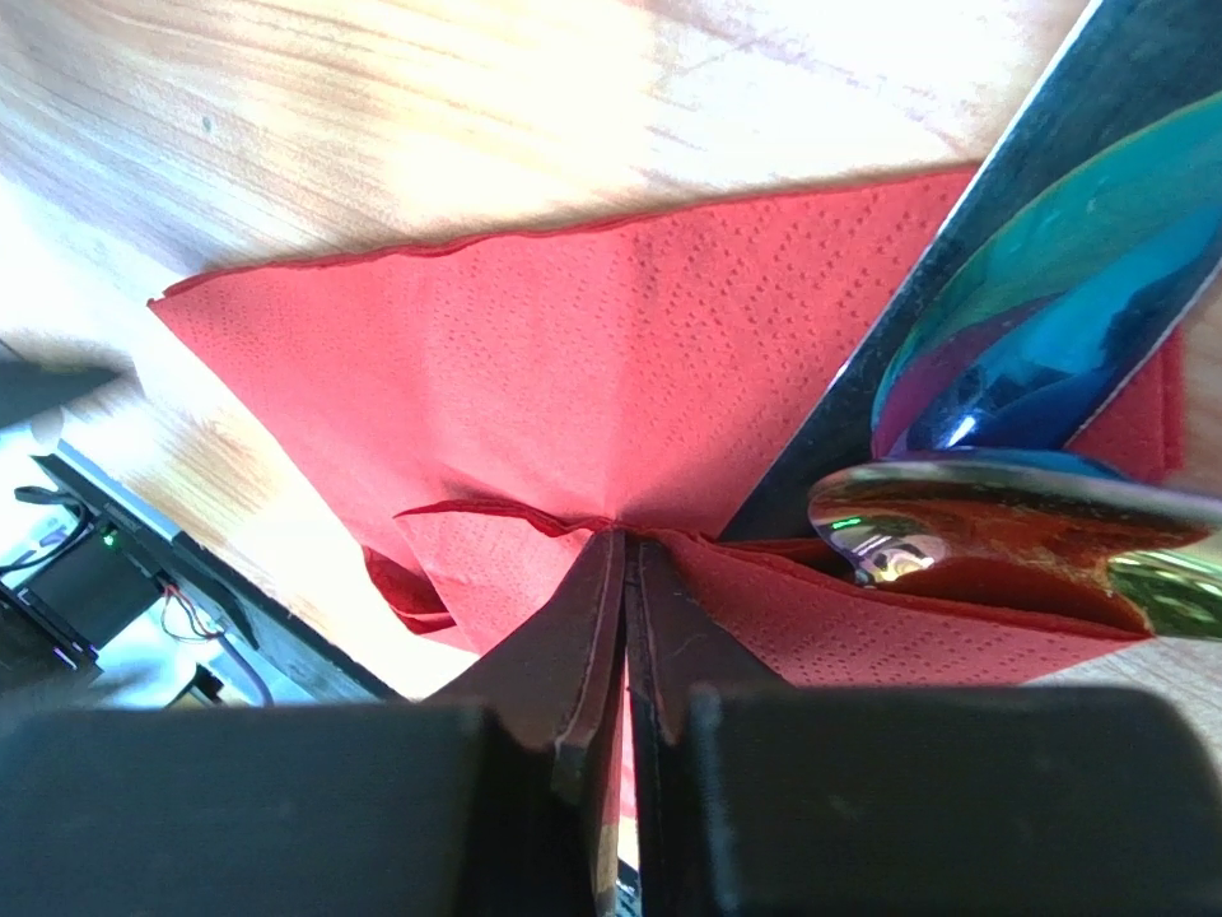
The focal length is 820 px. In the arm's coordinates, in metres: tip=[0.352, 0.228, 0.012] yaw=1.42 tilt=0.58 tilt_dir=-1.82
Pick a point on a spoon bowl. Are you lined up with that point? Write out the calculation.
Spoon bowl: at (1053, 525)
Going straight down, the gripper lands at: (629, 550)
Offset right in the picture ≈ 0.058 m
Offset up in the picture ≈ 0.053 m
Picture right, in the arm's axes = (cos(yaw), sin(yaw)) = (cos(1.42), sin(1.42)) = (0.150, 0.989)
Picture up, in the arm's axes = (-sin(yaw), cos(yaw)) = (-0.989, 0.150)
Move = offset right * picture right + offset up * picture up = 0.058 * (0.150, 0.989) + 0.053 * (-0.989, 0.150) = (-0.044, 0.065) m
New position = tip + move = (0.352, 0.228) + (-0.044, 0.065) = (0.308, 0.293) m
Distance to move = sqrt((-0.044)^2 + 0.065^2) = 0.078 m
Lined up (within 0.02 m)? 0.078 >= 0.02, so no
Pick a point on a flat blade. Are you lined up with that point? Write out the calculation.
Flat blade: at (1071, 248)
Going straight down, the gripper lands at: (629, 550)
Offset right in the picture ≈ 0.049 m
Offset up in the picture ≈ 0.082 m
Picture right, in the arm's axes = (cos(yaw), sin(yaw)) = (cos(1.42), sin(1.42)) = (0.150, 0.989)
Picture up, in the arm's axes = (-sin(yaw), cos(yaw)) = (-0.989, 0.150)
Move = offset right * picture right + offset up * picture up = 0.049 * (0.150, 0.989) + 0.082 * (-0.989, 0.150) = (-0.074, 0.061) m
New position = tip + move = (0.352, 0.228) + (-0.074, 0.061) = (0.278, 0.289) m
Distance to move = sqrt((-0.074)^2 + 0.061^2) = 0.096 m
Lined up (within 0.02 m)? 0.096 >= 0.02, so no
